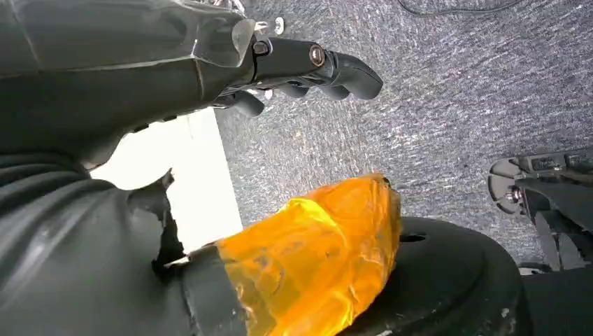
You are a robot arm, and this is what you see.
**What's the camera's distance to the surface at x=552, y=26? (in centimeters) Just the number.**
33.6

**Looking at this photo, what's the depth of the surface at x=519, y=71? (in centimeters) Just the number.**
36.5

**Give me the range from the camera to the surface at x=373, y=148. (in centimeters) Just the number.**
53.9

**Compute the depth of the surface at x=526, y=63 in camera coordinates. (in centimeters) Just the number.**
35.9

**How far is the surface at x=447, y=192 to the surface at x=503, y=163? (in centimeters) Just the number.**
8.9

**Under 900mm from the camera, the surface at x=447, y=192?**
yes

